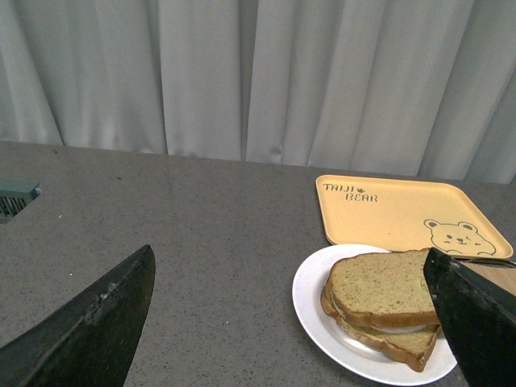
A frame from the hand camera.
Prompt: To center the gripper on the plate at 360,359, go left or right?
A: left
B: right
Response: B: right

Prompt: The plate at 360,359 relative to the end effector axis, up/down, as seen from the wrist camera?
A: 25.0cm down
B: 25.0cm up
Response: A: 25.0cm down

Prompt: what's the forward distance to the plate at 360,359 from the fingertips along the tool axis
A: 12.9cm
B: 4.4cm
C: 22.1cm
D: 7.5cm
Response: A: 12.9cm

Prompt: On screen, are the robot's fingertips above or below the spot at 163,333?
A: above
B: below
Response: A: above

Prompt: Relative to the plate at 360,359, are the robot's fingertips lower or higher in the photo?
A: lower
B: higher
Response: B: higher

